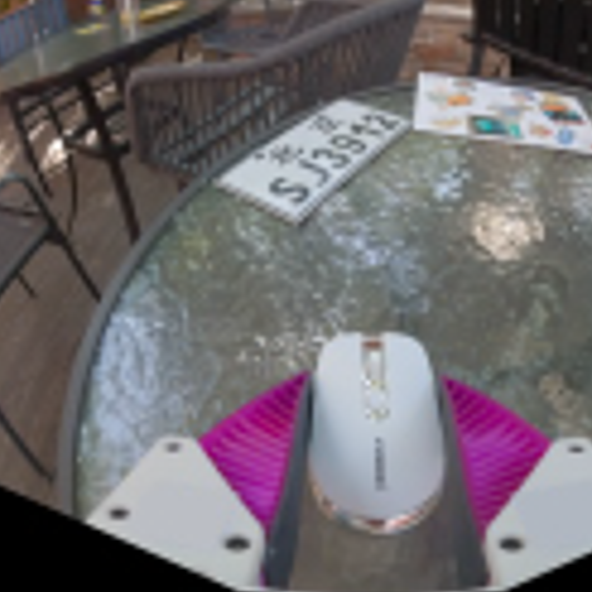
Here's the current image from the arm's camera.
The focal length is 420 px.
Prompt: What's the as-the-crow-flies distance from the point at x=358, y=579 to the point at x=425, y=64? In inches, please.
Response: Around 91.8 in.

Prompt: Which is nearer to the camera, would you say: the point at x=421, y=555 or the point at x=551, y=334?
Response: Closer: the point at x=421, y=555

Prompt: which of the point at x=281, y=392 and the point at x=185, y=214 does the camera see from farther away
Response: That's the point at x=185, y=214.

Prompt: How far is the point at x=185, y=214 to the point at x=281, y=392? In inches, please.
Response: The distance is about 8.4 in.

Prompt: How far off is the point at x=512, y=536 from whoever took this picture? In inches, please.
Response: Estimated at 2.6 in.

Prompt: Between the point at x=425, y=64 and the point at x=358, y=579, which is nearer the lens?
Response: That's the point at x=358, y=579.

